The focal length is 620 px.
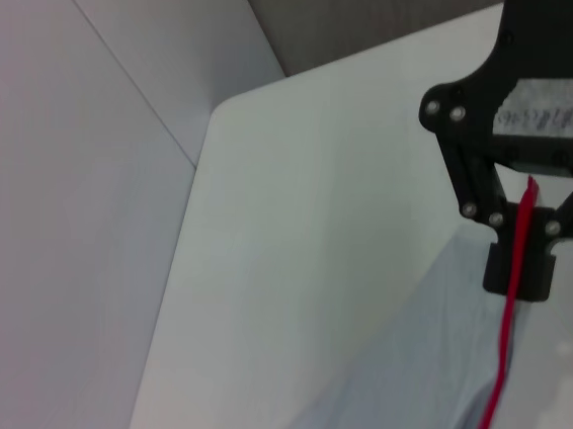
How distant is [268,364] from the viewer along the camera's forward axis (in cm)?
46.6

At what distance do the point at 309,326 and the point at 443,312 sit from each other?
0.103m

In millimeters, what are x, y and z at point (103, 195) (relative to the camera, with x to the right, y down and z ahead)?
(-156, -16, 527)

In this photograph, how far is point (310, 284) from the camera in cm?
49.0

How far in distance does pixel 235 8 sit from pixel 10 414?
63.3cm

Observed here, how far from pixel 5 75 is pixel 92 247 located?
14.5cm

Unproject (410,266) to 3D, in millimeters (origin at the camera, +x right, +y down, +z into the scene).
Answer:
(91, 38, 451)

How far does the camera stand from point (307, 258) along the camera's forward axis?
50.7 cm

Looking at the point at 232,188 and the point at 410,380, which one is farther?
the point at 232,188

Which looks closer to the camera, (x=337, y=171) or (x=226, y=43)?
(x=337, y=171)

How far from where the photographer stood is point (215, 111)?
0.720m

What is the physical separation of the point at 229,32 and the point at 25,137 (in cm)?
43.2

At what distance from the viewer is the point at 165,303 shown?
56.5cm

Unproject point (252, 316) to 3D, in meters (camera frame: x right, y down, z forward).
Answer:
(-0.028, 0.083, 0.502)

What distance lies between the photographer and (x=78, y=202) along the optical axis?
49.6 centimetres

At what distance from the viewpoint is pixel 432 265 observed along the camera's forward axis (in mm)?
443

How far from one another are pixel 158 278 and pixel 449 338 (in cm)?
28.5

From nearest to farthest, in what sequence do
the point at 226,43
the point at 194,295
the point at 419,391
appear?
the point at 419,391 < the point at 194,295 < the point at 226,43

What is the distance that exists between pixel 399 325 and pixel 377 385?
4.5cm

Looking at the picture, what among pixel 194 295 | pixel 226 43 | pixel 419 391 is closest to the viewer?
pixel 419 391

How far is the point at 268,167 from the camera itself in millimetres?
603

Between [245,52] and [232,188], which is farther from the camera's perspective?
[245,52]

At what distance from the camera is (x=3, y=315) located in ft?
1.358
